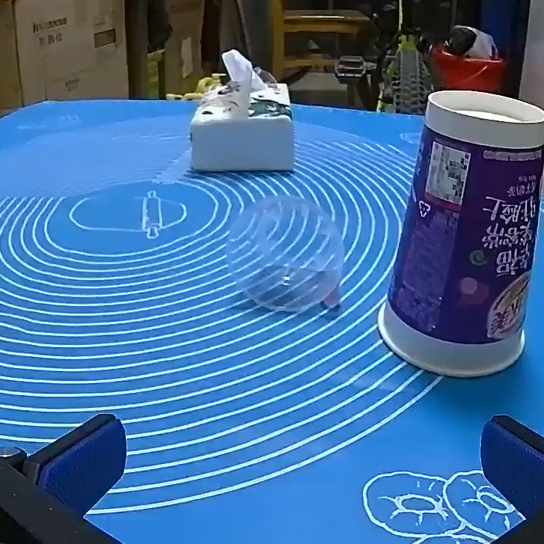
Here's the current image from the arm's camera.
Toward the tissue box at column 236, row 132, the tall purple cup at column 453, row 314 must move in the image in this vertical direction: up.
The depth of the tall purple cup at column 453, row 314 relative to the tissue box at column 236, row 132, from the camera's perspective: closer.
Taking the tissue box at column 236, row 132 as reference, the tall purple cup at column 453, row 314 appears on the right side in the photo.
